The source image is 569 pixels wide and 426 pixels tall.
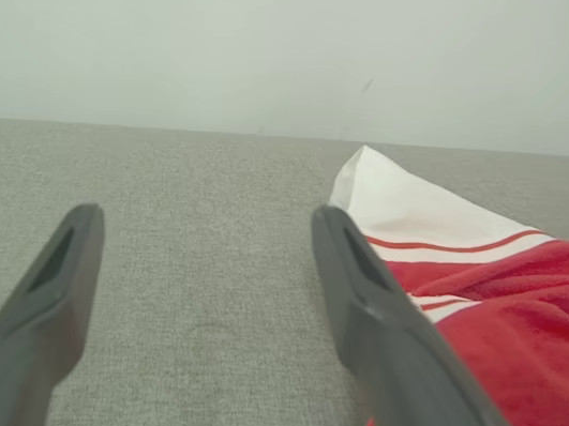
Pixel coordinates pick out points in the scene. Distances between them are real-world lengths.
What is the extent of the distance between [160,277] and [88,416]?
0.271 feet

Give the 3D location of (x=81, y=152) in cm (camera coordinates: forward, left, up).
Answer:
(37.6, 15.3, 4.5)

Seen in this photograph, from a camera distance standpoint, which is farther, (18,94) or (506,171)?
(18,94)

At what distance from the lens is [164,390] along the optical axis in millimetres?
219

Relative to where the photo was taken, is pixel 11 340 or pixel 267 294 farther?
pixel 267 294

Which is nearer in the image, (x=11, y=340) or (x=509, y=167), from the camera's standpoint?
(x=11, y=340)

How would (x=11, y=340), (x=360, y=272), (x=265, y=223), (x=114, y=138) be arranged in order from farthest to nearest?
(x=114, y=138), (x=265, y=223), (x=360, y=272), (x=11, y=340)

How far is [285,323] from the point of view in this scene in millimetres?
260

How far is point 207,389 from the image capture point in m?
0.224

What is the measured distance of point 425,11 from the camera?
0.609m

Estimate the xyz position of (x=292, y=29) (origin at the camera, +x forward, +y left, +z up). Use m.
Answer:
(0.590, -0.009, 0.209)

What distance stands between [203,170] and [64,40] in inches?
11.73

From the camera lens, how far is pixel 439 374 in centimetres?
7.8

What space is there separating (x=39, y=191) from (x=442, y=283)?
0.242 metres

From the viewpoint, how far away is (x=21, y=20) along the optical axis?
0.522 m

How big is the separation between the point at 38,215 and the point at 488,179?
0.345m

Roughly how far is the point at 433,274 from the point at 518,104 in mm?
509

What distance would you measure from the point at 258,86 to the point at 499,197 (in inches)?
12.11

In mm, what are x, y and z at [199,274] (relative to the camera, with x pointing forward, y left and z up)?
(277, 45, -33)

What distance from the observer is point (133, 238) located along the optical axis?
29.2 cm

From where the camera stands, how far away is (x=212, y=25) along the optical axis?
568 mm

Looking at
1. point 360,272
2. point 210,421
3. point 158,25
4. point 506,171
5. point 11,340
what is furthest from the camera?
point 158,25

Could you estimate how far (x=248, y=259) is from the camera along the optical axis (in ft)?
0.961
